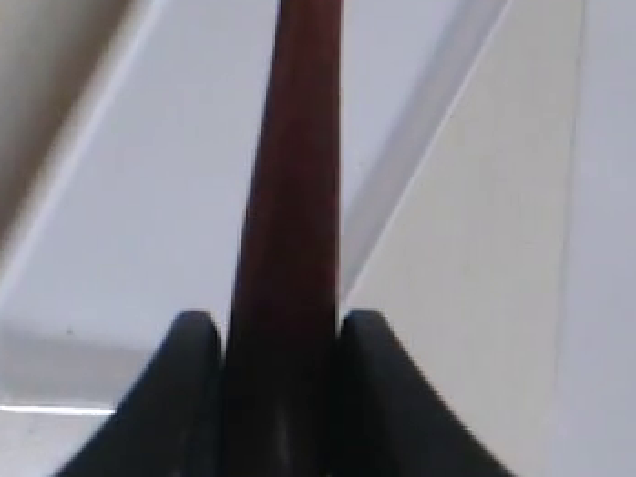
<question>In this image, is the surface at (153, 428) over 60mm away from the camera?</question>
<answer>Yep.</answer>
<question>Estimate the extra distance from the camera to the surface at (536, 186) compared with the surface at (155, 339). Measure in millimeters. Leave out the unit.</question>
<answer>224</answer>
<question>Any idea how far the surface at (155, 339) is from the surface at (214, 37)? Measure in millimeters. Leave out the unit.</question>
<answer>112</answer>
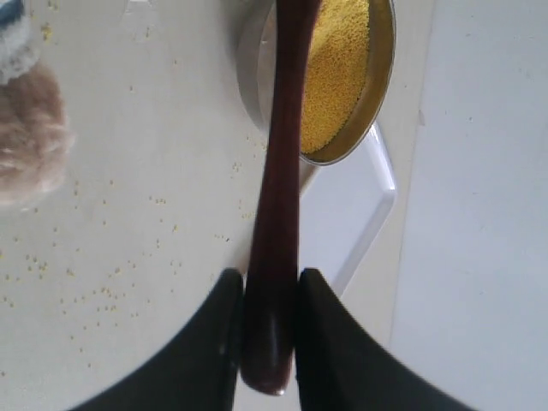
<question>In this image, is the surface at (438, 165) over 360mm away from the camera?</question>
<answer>Yep.</answer>
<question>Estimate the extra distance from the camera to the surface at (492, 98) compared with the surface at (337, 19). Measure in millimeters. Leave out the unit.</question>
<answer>194</answer>
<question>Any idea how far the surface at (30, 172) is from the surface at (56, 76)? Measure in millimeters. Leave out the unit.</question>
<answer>108</answer>
